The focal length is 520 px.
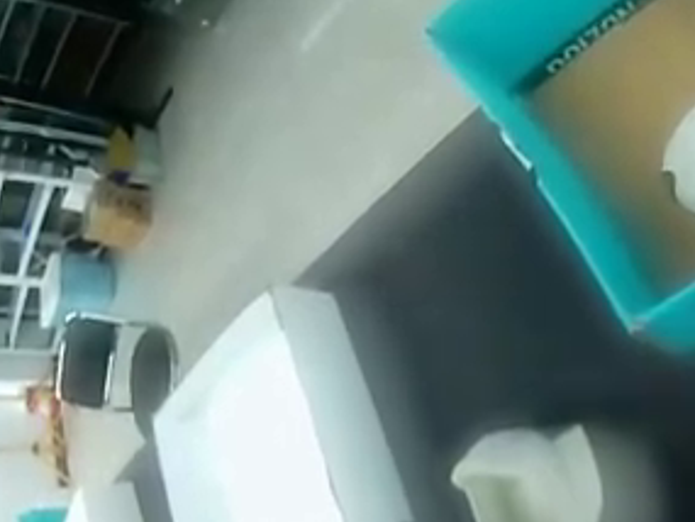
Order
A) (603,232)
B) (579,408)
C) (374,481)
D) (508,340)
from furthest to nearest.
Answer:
1. (374,481)
2. (508,340)
3. (579,408)
4. (603,232)

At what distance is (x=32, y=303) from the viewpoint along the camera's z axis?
13.464ft

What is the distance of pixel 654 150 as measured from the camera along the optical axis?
375mm

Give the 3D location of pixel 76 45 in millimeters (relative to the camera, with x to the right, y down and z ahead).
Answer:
(-2553, -2242, 4221)

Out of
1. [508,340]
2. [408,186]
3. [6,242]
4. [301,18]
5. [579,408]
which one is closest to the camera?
[579,408]

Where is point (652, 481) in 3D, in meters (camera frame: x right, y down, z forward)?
(0.244, 0.161, 0.327)

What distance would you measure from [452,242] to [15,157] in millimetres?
3162

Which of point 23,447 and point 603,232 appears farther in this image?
point 23,447

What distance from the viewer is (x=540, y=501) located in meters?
0.316

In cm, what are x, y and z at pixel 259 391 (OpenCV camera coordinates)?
(-9.9, 14.4, 55.6)

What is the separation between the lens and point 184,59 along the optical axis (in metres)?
3.327

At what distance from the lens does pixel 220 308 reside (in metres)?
2.359

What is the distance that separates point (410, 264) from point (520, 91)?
0.220 metres

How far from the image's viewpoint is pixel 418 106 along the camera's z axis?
65.64 inches

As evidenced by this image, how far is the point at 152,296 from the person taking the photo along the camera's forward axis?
3.006 metres

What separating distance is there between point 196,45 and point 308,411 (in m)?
3.359

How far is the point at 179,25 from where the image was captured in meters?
3.602

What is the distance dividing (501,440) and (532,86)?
334 mm

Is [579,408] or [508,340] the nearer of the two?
[579,408]

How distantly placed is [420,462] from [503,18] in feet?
1.422

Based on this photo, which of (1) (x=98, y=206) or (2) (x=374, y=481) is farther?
(1) (x=98, y=206)

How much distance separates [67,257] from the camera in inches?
135.82

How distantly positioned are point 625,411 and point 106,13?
507.9cm
